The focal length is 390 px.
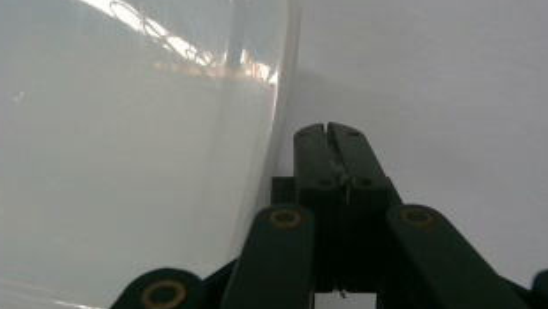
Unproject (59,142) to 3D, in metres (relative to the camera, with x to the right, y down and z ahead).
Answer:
(-0.090, -0.005, 0.166)

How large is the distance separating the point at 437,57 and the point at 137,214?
13.9 centimetres

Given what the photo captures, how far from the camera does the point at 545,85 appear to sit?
0.149 meters

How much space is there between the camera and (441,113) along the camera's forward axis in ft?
0.497

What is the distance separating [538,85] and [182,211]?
153 mm

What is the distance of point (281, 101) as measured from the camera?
155 mm

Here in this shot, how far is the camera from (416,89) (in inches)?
6.04

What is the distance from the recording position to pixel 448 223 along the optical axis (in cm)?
7.0

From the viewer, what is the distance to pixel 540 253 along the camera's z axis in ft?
0.473

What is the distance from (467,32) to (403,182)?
0.225 ft

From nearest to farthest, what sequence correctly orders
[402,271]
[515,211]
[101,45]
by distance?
[402,271]
[515,211]
[101,45]

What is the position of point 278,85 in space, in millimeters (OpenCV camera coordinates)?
(2, -28, 156)

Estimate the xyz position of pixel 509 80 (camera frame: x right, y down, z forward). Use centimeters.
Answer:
(9.6, -3.0, 15.0)

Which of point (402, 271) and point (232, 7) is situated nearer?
point (402, 271)

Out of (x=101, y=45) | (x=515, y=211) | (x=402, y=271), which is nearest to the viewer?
(x=402, y=271)

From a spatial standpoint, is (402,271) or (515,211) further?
(515,211)

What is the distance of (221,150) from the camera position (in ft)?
0.512

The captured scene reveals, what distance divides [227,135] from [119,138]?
46mm

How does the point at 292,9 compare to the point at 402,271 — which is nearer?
the point at 402,271

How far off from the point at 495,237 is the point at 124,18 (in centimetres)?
17.8

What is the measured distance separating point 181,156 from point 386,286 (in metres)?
0.107

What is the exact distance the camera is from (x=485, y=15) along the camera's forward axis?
6.03 inches

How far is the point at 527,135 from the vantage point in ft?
0.486
